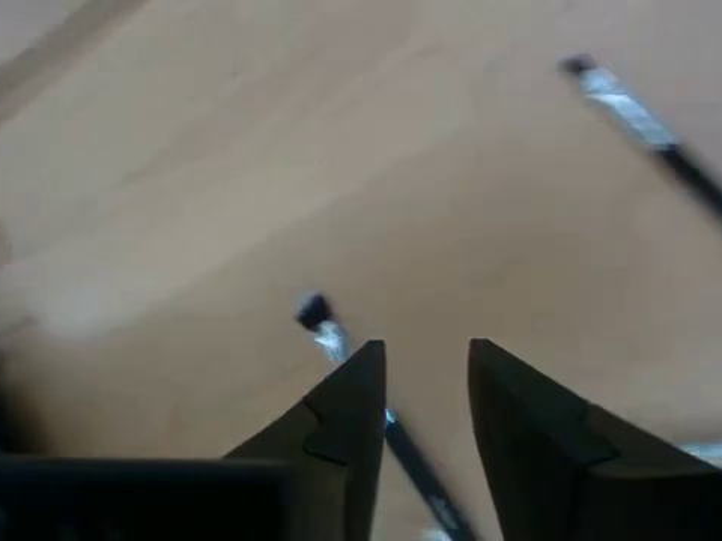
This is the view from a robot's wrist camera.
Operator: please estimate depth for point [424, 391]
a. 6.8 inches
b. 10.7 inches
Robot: a
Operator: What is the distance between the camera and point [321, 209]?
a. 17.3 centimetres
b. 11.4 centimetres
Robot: a
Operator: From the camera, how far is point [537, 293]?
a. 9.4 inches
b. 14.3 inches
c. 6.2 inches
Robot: c
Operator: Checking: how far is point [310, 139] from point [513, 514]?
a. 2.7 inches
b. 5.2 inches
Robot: b
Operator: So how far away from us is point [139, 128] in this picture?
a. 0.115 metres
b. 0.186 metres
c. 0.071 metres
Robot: b
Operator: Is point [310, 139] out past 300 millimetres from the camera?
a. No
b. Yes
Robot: a
